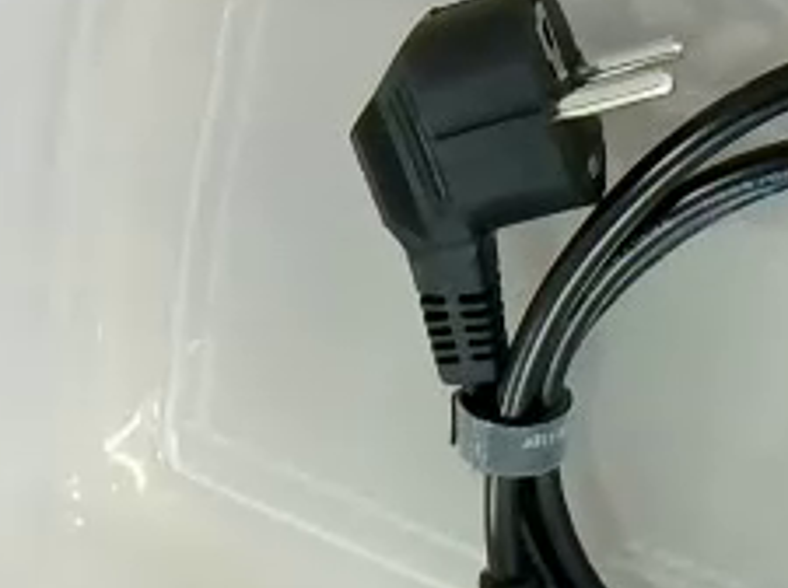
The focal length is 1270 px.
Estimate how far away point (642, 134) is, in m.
0.221
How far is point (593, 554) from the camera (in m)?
0.267
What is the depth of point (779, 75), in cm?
18.7
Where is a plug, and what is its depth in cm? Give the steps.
Pixel: (478, 141)
Opposite edges: (372, 100), (558, 212)
Apparent size = sqrt((558 - 372)^2 + (212 - 100)^2) = 217 px
Real size ≈ 3.4 cm
Distance = focal length * real size / apparent size = 1270 * 3.4 / 217 = 19.9 cm
